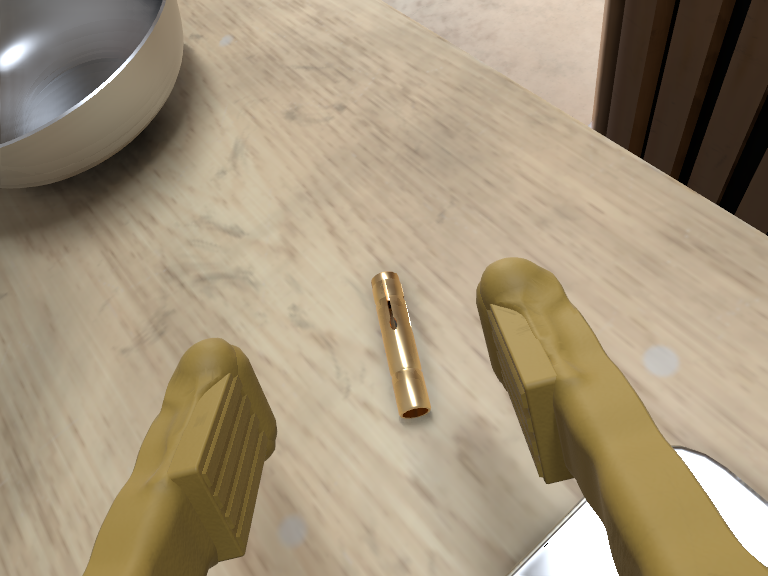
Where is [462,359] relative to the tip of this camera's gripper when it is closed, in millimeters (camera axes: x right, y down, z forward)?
(30, 9, 79)

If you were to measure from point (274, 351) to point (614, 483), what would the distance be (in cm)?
17.0

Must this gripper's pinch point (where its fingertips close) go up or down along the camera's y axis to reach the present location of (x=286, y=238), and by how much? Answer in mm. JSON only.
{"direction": "up", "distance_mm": 37}

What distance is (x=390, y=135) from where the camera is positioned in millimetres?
269

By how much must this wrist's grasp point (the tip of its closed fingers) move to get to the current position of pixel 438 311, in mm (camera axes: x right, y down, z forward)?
(23, -7, 89)

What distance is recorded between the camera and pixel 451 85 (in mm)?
276

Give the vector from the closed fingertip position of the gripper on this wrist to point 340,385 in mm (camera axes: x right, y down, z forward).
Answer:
(-13, 19, 84)

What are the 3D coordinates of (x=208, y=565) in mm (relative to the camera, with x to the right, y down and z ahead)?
(-30, 47, 104)

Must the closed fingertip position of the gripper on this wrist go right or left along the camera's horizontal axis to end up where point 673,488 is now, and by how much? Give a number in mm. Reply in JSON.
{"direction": "right", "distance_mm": 37}

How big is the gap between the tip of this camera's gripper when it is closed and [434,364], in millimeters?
83

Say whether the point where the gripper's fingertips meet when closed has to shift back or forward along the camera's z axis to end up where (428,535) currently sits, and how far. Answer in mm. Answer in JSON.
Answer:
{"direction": "forward", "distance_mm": 54}

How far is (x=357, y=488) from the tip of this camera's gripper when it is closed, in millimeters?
83

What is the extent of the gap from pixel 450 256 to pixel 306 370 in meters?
0.069

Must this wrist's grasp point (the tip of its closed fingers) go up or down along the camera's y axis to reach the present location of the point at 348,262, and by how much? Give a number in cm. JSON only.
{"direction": "up", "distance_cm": 2.6}

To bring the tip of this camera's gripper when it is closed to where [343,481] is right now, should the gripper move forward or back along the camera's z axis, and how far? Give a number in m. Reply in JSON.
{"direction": "forward", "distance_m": 0.068}

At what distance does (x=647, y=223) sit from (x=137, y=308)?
204 mm

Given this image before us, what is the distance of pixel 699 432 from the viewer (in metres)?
0.187

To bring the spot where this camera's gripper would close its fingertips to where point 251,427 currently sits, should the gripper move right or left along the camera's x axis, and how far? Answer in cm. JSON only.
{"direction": "left", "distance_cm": 2.5}

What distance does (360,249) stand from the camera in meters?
0.244

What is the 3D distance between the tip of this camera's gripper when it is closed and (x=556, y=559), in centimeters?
8.0
